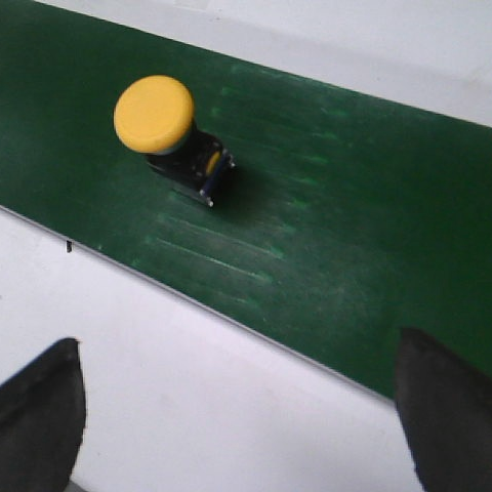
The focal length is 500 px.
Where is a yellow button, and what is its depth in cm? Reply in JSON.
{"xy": [153, 115], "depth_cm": 22.4}
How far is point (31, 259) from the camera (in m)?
0.397
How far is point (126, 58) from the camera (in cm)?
34.2
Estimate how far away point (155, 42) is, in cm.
33.9
